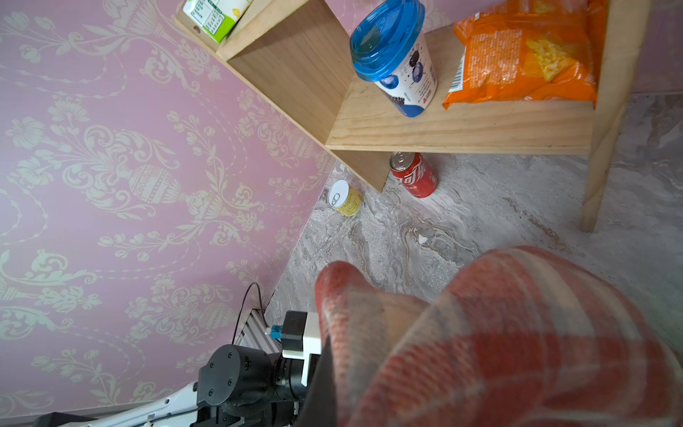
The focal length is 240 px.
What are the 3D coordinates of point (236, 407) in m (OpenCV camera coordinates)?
(-0.131, 0.231, 0.300)

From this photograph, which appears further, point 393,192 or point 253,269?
point 253,269

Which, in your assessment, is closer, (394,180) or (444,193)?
(444,193)

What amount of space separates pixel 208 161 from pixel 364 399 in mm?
658

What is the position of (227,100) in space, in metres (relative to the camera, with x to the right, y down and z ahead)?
(-0.284, -0.254, 0.598)

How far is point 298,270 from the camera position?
2.345 feet

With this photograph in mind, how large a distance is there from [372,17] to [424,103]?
11.8cm

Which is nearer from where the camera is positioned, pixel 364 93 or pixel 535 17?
pixel 535 17

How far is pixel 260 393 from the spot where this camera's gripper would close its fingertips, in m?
0.296

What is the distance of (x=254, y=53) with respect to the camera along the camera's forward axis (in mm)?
353

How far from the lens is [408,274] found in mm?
496

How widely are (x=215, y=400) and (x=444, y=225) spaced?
449mm

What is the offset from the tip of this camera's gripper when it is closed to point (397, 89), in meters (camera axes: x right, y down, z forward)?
(0.070, -0.191, 0.204)

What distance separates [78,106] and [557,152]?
735 mm

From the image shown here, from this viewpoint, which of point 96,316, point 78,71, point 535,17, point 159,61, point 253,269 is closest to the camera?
point 535,17

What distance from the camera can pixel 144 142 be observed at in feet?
1.687

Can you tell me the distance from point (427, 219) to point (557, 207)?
8.22 inches

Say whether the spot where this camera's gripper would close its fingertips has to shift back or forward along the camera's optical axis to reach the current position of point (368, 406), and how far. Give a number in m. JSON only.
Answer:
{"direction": "back", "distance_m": 0.032}

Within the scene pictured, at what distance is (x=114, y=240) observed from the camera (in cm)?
52.2

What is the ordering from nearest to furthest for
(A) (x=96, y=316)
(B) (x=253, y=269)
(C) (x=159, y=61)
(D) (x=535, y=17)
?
(D) (x=535, y=17)
(C) (x=159, y=61)
(A) (x=96, y=316)
(B) (x=253, y=269)

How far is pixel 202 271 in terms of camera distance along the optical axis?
663 mm

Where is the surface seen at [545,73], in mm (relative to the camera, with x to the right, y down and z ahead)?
(184, -114, 215)

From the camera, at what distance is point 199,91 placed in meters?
0.555

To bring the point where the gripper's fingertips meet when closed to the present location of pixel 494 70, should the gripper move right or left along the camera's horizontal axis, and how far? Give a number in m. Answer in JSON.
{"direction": "right", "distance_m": 0.146}

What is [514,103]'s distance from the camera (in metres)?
0.264

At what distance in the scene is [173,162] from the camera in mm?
557

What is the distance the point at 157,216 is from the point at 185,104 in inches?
9.86
